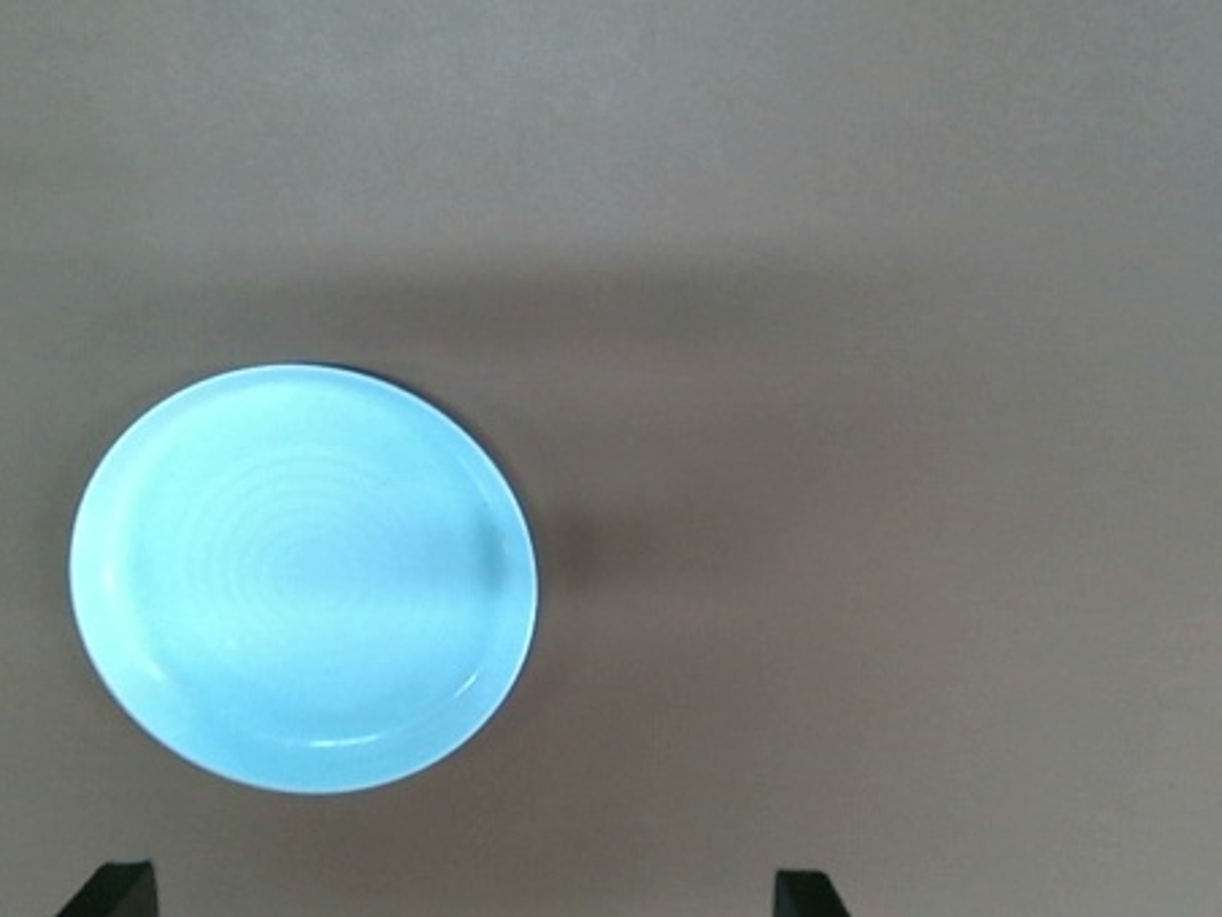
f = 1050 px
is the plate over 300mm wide no
